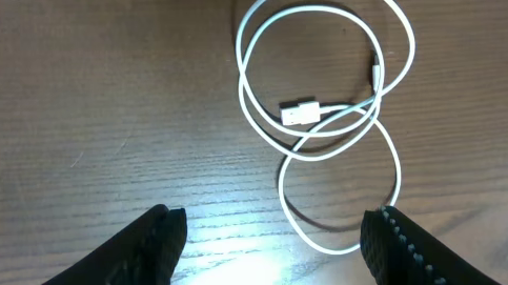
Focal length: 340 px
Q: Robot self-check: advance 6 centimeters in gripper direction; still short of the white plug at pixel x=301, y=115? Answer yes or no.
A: yes
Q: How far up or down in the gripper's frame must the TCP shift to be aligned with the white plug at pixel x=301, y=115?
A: 3.3 centimeters down
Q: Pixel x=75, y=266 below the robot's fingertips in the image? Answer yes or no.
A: yes
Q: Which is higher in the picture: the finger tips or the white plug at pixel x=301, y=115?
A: the white plug at pixel x=301, y=115
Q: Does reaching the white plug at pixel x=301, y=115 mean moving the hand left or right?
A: right
